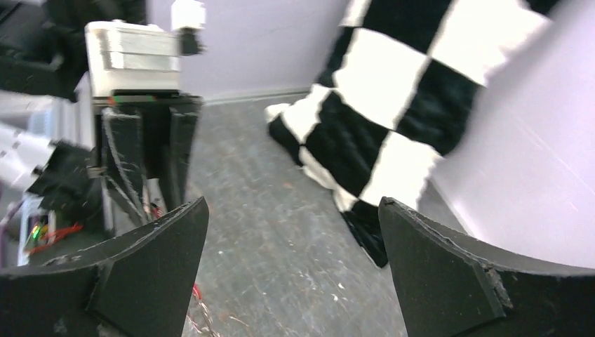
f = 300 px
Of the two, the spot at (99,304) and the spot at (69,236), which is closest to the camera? the spot at (99,304)
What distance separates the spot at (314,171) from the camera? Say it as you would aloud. twenty-five inches
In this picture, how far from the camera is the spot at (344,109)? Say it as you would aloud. twenty-two inches
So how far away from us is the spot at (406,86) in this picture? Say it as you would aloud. twenty-one inches
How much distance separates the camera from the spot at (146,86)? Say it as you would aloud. nine inches
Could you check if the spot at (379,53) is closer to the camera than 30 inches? yep
